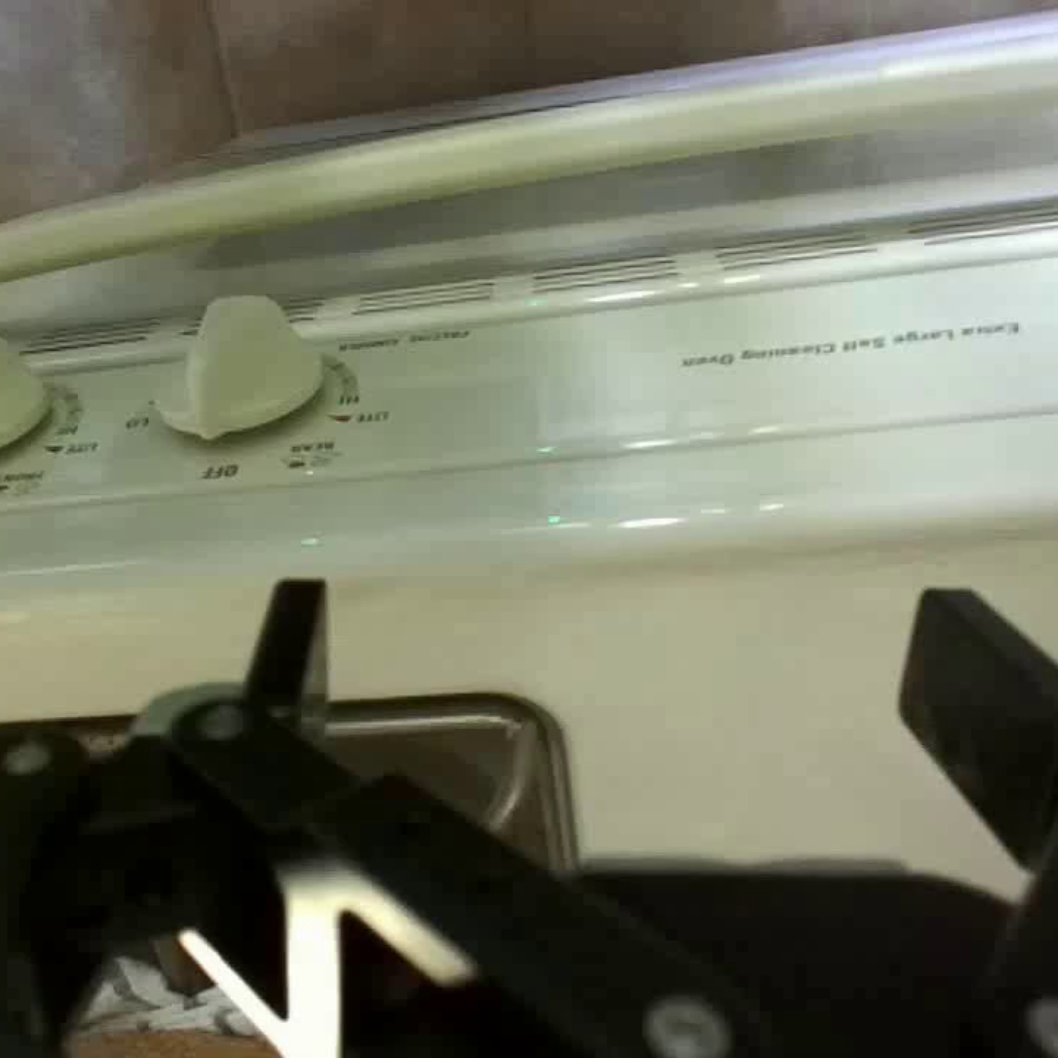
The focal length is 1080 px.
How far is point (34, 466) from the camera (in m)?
0.332
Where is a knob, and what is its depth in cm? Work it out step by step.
Position in the image: (253, 369)
Opposite edges: (216, 440), (283, 309)
Size in pixels = √((283 - 216)² + (440 - 309)²) = 147 px
Actual size ≈ 4.6 cm
Distance from the camera = focal length × actual size / size in pixels = 1080 × 4.6 / 147 = 33.8 cm
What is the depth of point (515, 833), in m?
0.300
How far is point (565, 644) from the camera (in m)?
0.276
